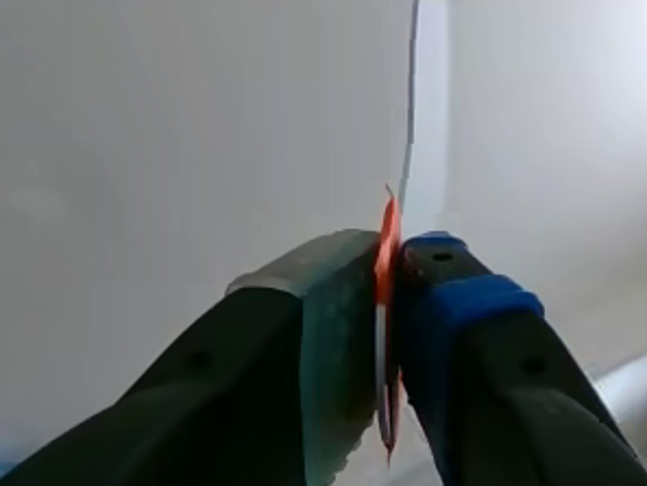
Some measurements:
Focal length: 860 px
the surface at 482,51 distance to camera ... 134.7 centimeters
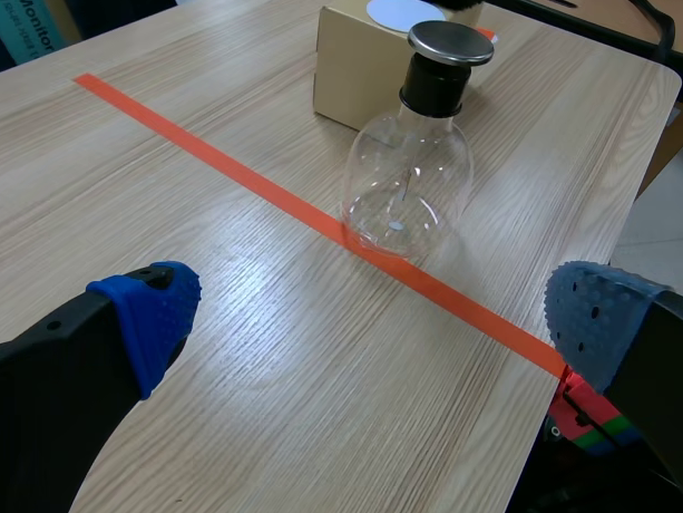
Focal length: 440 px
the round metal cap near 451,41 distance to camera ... 24.4 centimeters
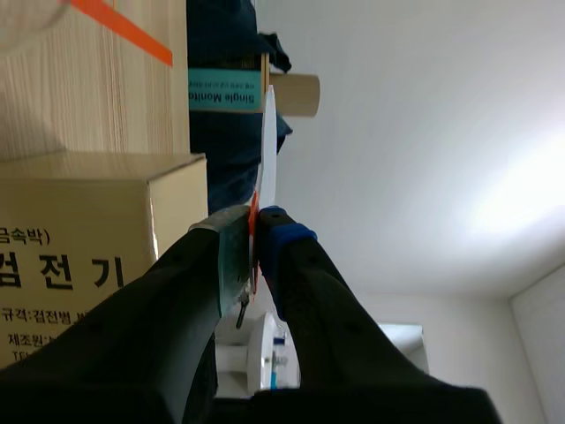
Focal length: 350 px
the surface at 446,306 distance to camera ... 244.9 centimeters
